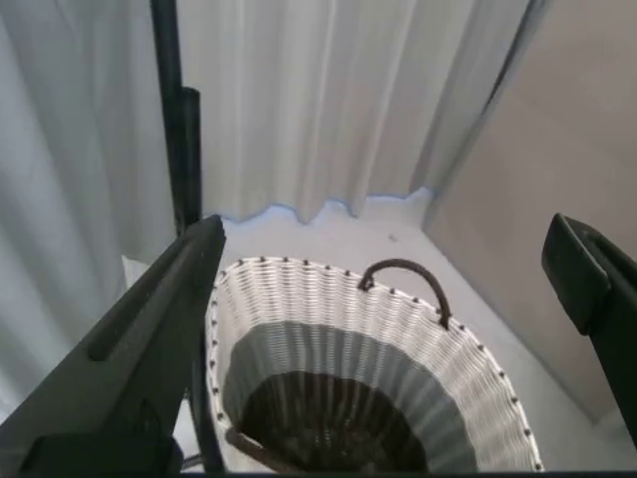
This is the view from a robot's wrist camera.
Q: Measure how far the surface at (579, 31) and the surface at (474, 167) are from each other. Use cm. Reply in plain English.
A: The distance is about 47 centimeters.
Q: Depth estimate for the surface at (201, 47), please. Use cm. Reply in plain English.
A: Around 93 centimeters.
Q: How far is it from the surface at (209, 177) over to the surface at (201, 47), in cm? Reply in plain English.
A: Close to 37 centimeters.
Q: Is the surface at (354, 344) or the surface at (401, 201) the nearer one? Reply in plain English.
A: The surface at (354, 344) is closer.
